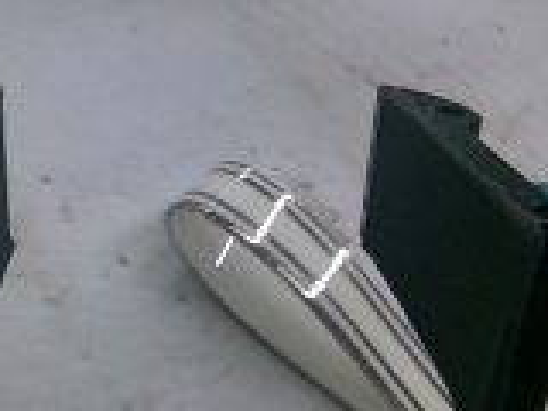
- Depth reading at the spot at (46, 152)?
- 16.3 cm
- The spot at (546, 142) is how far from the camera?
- 24.6 cm
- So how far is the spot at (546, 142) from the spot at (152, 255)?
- 14.1 cm
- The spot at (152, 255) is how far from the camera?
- 15.8 cm
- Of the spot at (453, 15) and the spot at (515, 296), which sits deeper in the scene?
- The spot at (453, 15)
